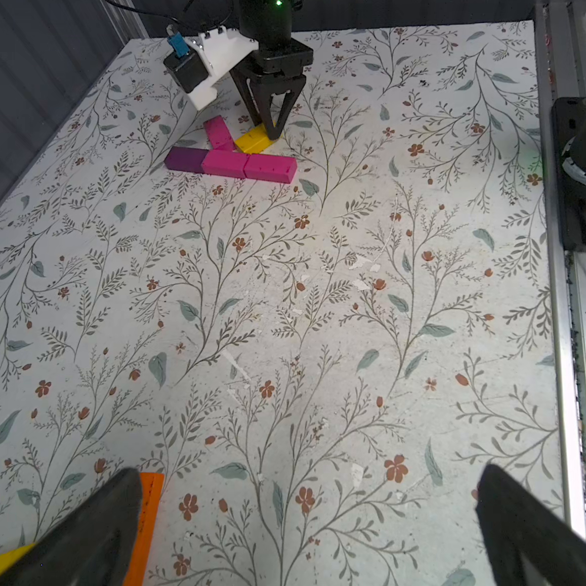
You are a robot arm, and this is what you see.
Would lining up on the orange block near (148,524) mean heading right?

Nope.

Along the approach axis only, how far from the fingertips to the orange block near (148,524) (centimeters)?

9.8

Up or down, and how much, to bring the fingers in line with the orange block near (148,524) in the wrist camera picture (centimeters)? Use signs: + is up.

-18.7

